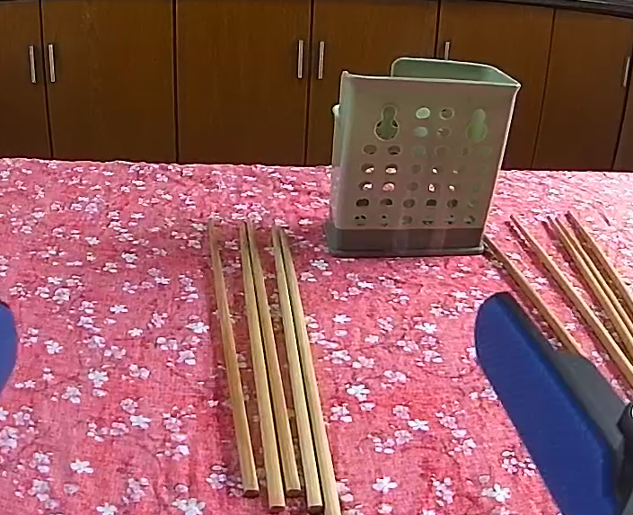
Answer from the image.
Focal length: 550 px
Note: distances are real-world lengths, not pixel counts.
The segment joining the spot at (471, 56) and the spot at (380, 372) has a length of 1.47 metres.
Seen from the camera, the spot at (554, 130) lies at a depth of 1.75 metres.
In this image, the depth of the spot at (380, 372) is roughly 0.33 metres.
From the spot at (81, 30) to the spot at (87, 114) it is 0.25 metres.
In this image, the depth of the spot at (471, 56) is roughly 1.56 metres.
